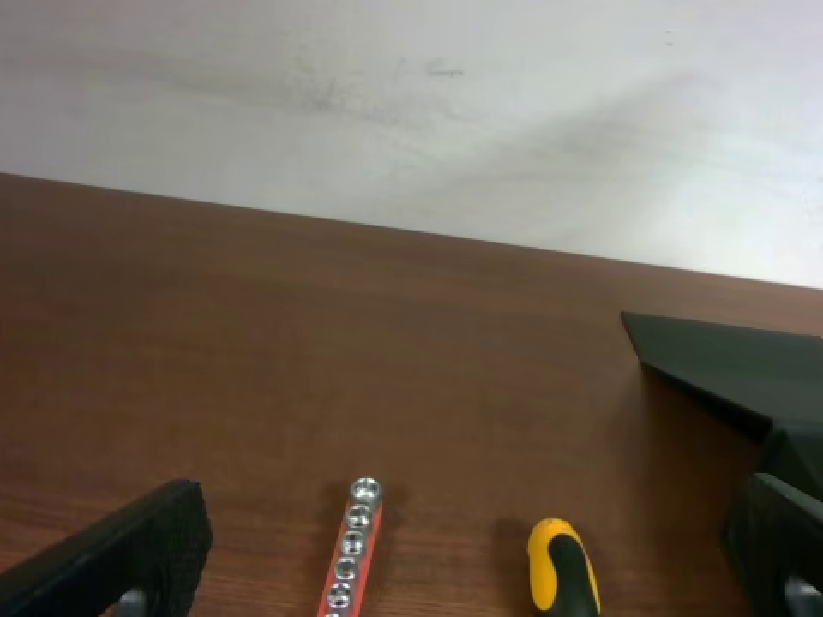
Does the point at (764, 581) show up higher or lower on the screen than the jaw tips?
Lower

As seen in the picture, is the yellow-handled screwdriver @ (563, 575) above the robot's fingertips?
No

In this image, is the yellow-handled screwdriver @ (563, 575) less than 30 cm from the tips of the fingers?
Yes

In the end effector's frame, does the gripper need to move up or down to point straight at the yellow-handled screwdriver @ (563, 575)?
Down

